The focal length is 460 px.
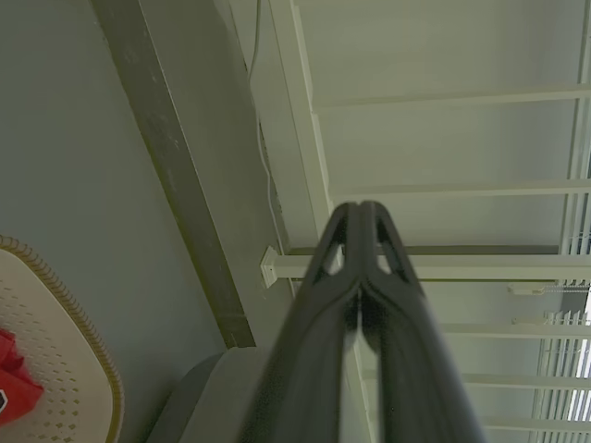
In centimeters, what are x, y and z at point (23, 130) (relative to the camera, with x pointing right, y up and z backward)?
(-31.8, 10.8, -55.2)

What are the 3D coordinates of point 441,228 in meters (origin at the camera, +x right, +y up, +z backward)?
(0.350, -0.017, -1.057)

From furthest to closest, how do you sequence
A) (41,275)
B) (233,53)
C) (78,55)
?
(233,53) → (78,55) → (41,275)

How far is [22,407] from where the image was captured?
0.497 m

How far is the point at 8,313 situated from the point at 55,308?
5.3cm

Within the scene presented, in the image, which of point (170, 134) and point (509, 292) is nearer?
point (170, 134)

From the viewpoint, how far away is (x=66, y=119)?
24.02 inches

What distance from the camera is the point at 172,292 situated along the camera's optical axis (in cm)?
83.8

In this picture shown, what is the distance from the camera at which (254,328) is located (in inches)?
39.63

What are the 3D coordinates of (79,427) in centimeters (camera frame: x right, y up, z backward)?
(-22.3, -21.3, -50.0)

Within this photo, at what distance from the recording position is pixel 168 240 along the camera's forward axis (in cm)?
83.1

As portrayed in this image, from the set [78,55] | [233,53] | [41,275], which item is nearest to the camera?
[41,275]

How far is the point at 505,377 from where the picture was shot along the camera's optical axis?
1.128 m

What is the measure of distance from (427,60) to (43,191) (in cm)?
70.6

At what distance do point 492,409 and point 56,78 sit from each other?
4.104 ft

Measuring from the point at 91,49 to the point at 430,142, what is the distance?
25.26 inches

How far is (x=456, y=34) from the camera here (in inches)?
32.49

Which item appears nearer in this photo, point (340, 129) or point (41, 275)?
point (41, 275)

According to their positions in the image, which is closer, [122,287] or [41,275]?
[41,275]

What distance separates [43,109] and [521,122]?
0.815 metres

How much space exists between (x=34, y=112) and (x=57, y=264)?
19.1 centimetres

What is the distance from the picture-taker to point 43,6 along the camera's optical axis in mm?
568

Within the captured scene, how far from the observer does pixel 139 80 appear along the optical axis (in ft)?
2.293
